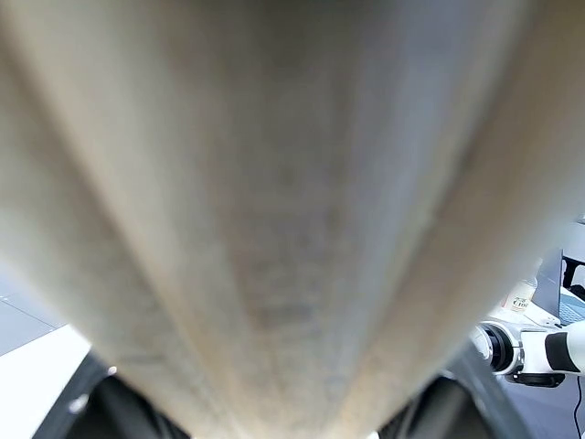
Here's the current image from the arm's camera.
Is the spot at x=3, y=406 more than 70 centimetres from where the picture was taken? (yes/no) No.
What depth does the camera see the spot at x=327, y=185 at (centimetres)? 11.6 centimetres.
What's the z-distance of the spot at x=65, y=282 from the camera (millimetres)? 127 millimetres.
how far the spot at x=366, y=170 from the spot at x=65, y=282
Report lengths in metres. 0.144 metres.
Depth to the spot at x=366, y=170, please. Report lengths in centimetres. 11.5 centimetres.
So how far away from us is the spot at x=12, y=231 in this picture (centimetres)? 12.0 centimetres.
